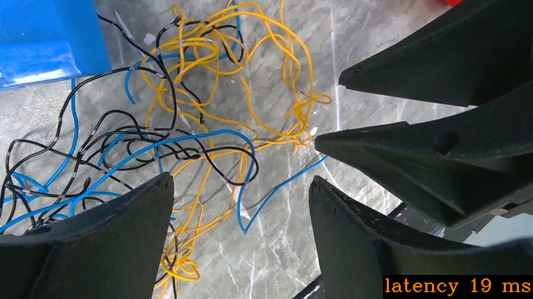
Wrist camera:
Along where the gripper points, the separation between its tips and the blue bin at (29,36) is 0.021 m.
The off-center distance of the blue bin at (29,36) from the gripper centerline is 0.080 m to the left.
